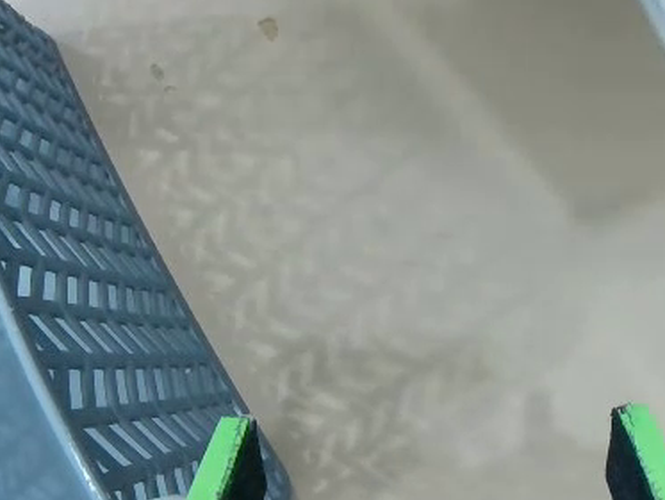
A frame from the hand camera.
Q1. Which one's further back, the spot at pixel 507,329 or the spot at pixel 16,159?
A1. spot at pixel 507,329

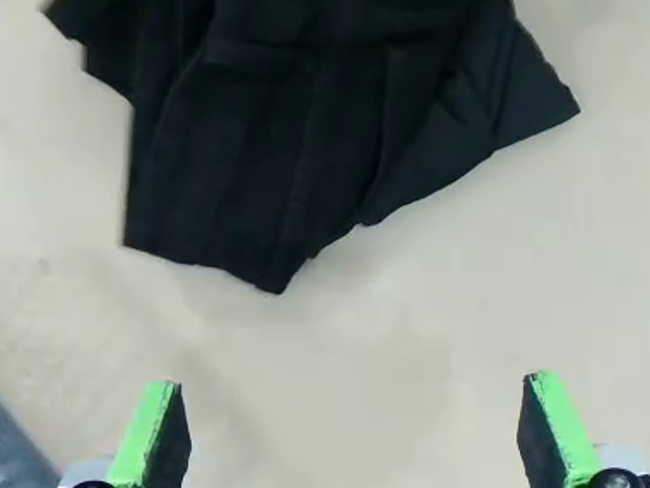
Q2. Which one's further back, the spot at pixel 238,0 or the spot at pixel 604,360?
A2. spot at pixel 604,360

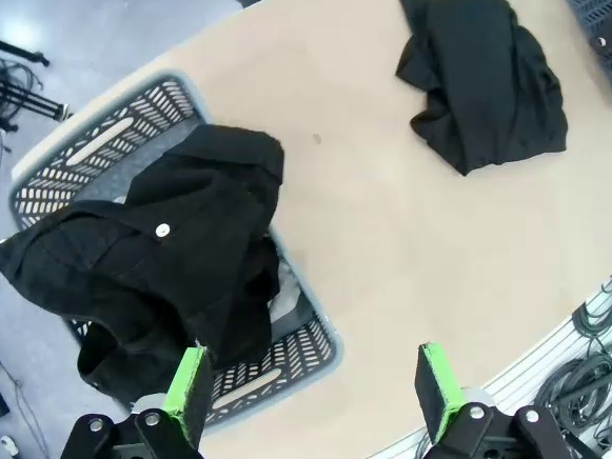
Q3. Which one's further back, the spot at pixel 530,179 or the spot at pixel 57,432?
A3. spot at pixel 57,432

